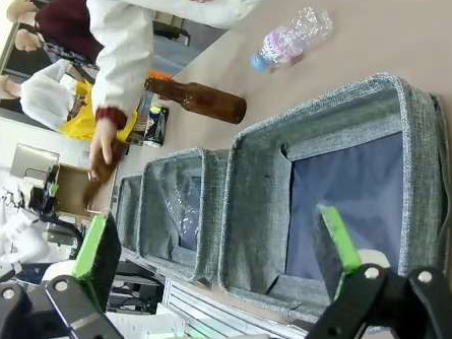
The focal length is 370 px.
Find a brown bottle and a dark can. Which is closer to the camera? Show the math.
Brown bottle: pixel (201, 99), depth ≈ 66.2 cm
Dark can: pixel (158, 113), depth ≈ 113.4 cm
Compare the depths: 66.2 < 113.4
Closer: brown bottle
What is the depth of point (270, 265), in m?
0.490
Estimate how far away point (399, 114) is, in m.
0.358
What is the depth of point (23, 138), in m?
5.761
